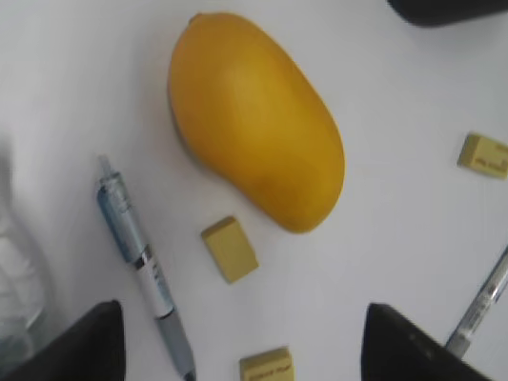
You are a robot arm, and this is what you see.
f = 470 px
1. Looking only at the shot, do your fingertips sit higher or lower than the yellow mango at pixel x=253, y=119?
lower
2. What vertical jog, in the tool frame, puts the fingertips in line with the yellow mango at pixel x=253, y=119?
1.4 in up
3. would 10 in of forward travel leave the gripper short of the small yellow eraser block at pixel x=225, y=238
no
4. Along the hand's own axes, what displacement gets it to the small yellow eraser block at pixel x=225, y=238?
0.3 in to the left, 1.4 in down, 5.4 in forward
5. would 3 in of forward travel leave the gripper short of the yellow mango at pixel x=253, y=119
yes
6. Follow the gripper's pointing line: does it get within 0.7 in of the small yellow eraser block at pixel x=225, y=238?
no
